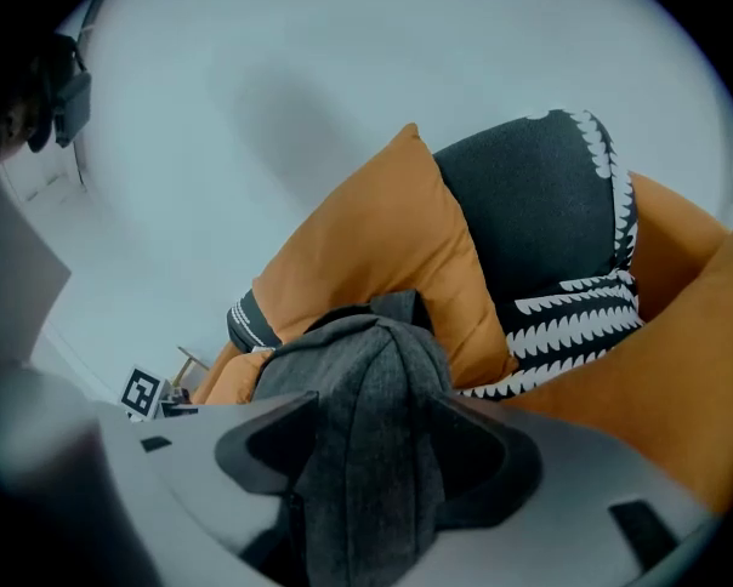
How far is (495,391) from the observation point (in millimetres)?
194

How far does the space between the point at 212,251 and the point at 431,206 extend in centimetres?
81.9

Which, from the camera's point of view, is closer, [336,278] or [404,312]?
[404,312]

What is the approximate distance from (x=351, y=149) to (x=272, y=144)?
0.187 meters

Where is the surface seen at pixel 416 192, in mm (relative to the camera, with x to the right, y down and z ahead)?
(61, -123, 203)

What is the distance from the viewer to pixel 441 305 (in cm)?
21.7

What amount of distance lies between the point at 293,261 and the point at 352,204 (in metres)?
0.156

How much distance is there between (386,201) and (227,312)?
119.1 cm

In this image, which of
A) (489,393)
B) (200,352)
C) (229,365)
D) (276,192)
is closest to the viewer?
(489,393)

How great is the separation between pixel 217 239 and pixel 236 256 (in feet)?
0.318

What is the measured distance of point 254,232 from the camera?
498mm

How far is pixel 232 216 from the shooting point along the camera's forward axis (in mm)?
475

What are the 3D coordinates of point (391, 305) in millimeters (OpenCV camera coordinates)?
(30, 14, 216)

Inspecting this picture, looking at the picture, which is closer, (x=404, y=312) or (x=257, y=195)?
(x=404, y=312)

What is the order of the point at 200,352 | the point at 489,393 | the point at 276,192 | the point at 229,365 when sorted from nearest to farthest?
the point at 489,393, the point at 276,192, the point at 229,365, the point at 200,352

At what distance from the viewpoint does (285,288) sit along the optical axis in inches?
13.72

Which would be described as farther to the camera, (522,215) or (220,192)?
(220,192)

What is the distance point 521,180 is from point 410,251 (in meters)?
0.200

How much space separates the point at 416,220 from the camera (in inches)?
8.26

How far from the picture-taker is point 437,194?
197 millimetres

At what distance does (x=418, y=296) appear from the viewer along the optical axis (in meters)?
0.223

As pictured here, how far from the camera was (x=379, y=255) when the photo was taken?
0.769ft

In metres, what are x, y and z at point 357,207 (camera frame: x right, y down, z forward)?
(-0.013, -0.118, 0.241)
